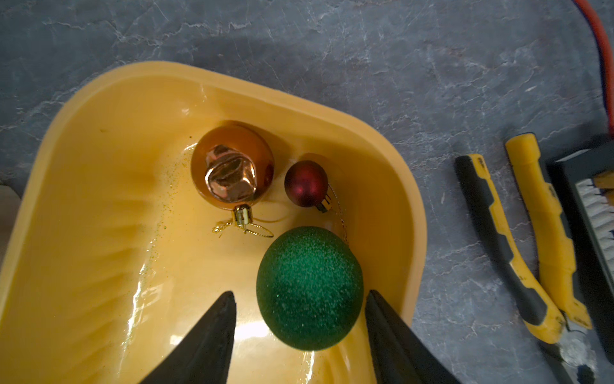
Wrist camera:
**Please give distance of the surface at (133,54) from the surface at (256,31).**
3.6 inches

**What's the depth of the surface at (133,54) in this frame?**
6.1 inches

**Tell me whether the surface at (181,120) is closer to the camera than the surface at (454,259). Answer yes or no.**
yes

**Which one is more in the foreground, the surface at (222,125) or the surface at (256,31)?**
the surface at (222,125)

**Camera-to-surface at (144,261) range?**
5.7 inches

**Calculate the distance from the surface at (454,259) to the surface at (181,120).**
7.9 inches

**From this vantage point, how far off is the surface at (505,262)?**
5.4 inches

